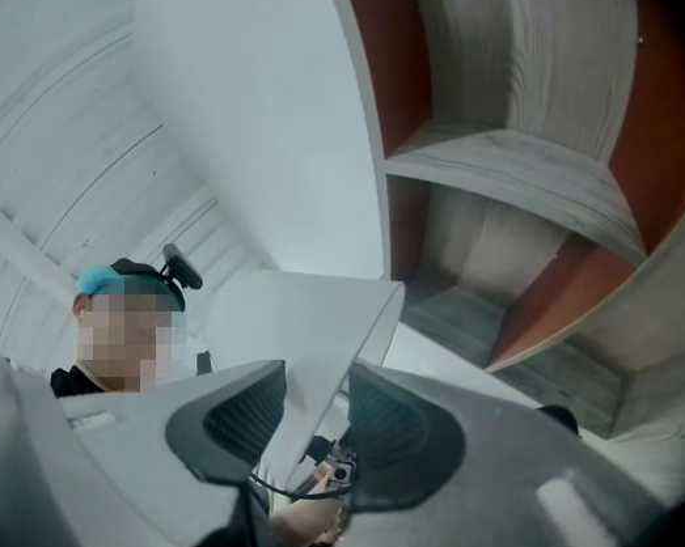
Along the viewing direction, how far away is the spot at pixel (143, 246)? I'd estimate 0.996m.
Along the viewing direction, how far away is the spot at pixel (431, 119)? I'd estimate 0.162m.
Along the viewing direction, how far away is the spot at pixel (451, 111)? I'd estimate 0.156m.
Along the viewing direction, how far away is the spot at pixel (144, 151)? I'd estimate 0.793m.
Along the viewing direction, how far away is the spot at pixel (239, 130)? I'd estimate 0.458m.
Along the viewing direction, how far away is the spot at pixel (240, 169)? I'd estimate 0.670m.
